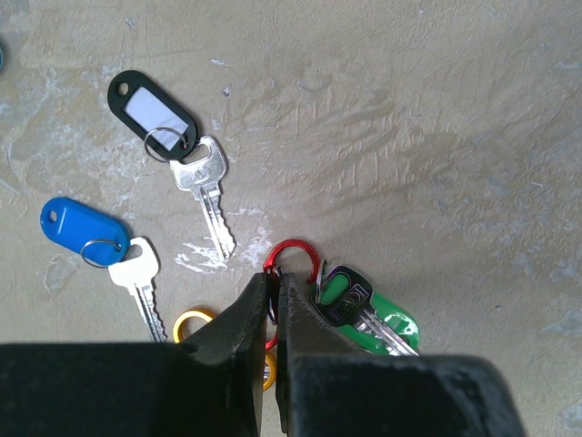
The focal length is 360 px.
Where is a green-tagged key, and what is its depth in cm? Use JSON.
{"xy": [344, 299], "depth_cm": 14.6}
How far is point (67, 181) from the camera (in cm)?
16.7
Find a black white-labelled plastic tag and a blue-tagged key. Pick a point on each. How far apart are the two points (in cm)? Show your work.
Black white-labelled plastic tag: at (138, 102), depth ≈ 15.3 cm
Blue-tagged key: at (75, 227), depth ≈ 16.5 cm
Difference across the image ≈ 6.5 cm
Depth difference = 16.5 − 15.3 = 1.2 cm
Distance = √(difference across the image² + depth difference²) = √(6.5² + 1.2²) = 6.6 cm
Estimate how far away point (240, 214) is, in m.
0.153
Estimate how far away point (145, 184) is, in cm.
16.0
